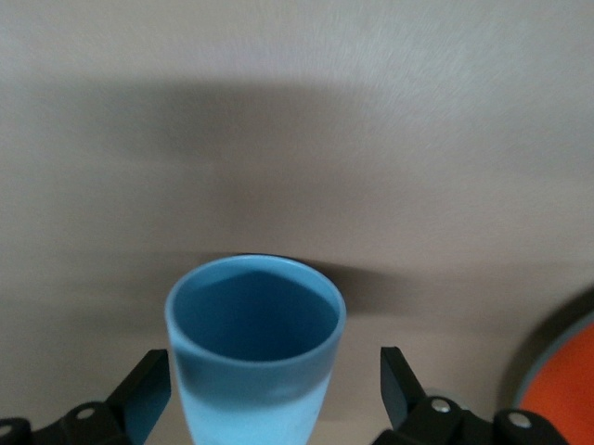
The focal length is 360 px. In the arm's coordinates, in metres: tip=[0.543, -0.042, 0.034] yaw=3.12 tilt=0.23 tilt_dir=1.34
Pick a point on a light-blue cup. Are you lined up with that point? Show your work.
Light-blue cup: pixel (256, 320)
Going straight down, the gripper lands at: (275, 354)
Gap right in the picture ≈ -0.013 m
Gap up in the picture ≈ -0.003 m
Picture right, in the arm's axes = (cos(yaw), sin(yaw)) = (cos(3.12), sin(3.12)) = (-1.000, 0.022)
Picture up, in the arm's axes = (-sin(yaw), cos(yaw)) = (-0.022, -1.000)
Move = gap right × picture right + gap up × picture up = -0.013 × (-1.000, 0.022) + (-0.003) × (-0.022, -1.000) = (0.013, 0.003) m
New position = tip + move = (0.543, -0.042) + (0.013, 0.003) = (0.556, -0.039) m
Distance to move = √(0.013² + 0.003²) = 0.013 m
Lined up (within 0.02 m)? 0.013 < 0.02, so yes
